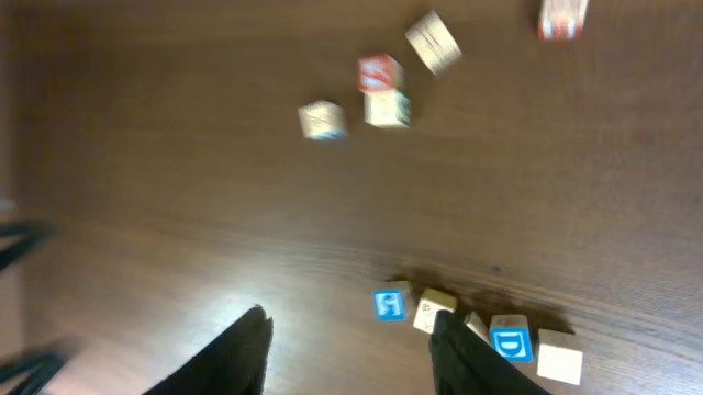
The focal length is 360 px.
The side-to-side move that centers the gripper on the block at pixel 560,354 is 172 mm to the right.
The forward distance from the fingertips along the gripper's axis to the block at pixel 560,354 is 138 mm.
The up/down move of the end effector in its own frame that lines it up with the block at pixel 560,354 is 166 mm down.
